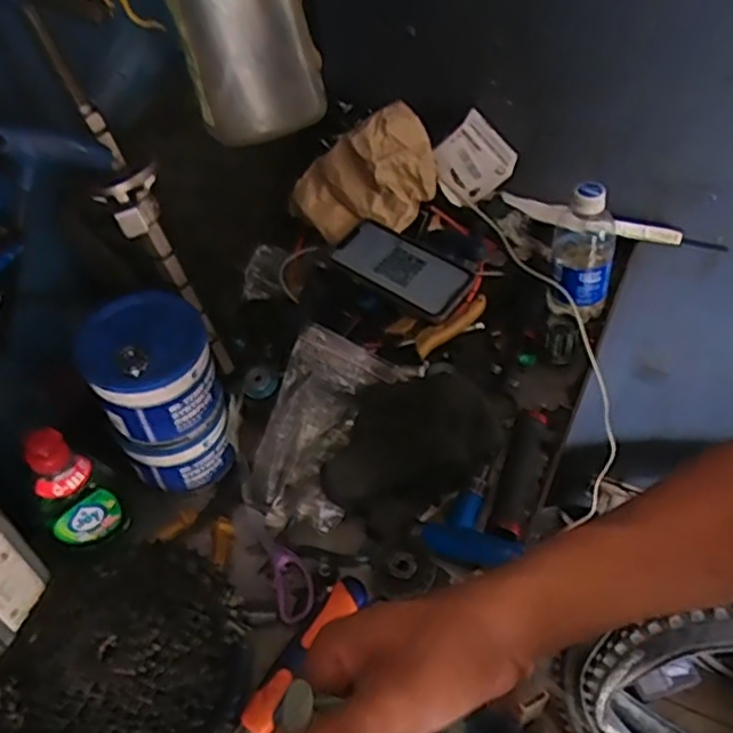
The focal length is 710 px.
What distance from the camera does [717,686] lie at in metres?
1.364

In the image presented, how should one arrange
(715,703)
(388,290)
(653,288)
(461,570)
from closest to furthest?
(461,570) < (388,290) < (653,288) < (715,703)

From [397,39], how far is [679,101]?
12.66 inches

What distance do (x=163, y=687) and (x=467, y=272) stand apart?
478mm

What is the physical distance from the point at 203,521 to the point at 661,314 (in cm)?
63.1

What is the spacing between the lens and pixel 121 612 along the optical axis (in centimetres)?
56.7

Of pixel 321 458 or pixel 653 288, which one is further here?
pixel 653 288

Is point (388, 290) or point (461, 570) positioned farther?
point (388, 290)

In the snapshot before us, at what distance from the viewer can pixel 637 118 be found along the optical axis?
790 mm

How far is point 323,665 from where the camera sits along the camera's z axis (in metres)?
0.332

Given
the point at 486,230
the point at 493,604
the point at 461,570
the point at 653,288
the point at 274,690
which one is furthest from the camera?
the point at 653,288

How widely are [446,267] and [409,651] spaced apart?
0.489m

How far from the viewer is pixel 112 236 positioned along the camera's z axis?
579 mm

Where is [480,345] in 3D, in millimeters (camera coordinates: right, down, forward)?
(117, -22, 732)

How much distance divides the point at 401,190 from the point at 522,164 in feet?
0.650

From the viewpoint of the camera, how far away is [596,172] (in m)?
0.868

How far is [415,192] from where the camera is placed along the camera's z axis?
2.592ft

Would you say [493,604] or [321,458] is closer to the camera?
[493,604]

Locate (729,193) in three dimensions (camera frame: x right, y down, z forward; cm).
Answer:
(40.7, -19.4, 79.8)

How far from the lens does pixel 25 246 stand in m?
0.545

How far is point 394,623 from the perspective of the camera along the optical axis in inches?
12.93

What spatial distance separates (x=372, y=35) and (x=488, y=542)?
1.960 ft

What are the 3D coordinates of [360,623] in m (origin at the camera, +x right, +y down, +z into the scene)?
(-0.003, 0.122, 0.335)
